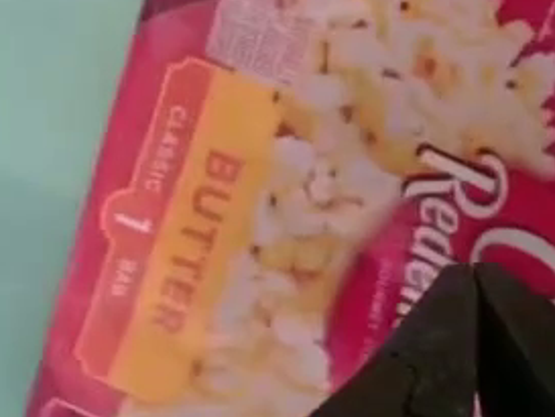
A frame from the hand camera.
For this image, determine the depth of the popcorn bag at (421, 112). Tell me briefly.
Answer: Looks like 0.110 m.
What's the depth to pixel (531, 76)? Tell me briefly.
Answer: The depth is 0.104 m.
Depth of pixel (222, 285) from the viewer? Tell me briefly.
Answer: About 0.125 m.
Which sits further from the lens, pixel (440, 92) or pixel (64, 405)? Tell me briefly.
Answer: Pixel (64, 405) lies farther out.
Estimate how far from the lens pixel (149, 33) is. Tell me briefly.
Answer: Close to 0.117 m.
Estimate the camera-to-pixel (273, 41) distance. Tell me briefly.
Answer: 0.112 m or so.
